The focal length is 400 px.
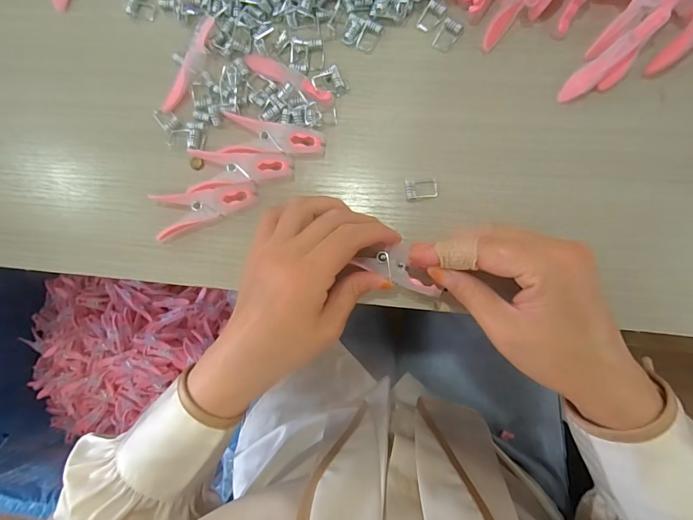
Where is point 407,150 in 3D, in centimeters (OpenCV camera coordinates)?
(4.6, -8.3, 30.0)

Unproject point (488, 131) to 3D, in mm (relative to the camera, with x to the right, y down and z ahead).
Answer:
(105, -95, 294)

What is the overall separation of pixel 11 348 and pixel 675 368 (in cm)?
150.6

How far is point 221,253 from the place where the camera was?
0.979 feet

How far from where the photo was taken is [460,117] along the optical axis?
296 millimetres

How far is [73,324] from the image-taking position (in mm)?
792

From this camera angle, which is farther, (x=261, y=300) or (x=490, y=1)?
(x=490, y=1)

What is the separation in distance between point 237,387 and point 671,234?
0.304 meters

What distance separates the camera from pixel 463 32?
0.298 m

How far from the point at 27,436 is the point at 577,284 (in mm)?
1016

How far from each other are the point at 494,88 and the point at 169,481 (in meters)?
0.362

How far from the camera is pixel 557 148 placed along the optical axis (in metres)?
0.284

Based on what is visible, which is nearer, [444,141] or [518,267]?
[518,267]

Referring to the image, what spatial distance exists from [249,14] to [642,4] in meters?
0.280

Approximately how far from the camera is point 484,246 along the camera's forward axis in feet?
0.720

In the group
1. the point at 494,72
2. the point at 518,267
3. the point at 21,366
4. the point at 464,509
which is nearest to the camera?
the point at 518,267

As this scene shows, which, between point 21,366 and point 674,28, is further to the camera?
point 21,366

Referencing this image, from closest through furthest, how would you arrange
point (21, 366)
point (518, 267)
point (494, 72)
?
point (518, 267) < point (494, 72) < point (21, 366)

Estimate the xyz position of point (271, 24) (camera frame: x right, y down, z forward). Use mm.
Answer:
(-59, -185, 313)

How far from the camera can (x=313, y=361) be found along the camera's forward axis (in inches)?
18.24

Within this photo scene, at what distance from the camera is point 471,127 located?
0.295 metres

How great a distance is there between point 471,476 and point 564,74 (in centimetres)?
29.1

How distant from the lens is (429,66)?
0.991ft
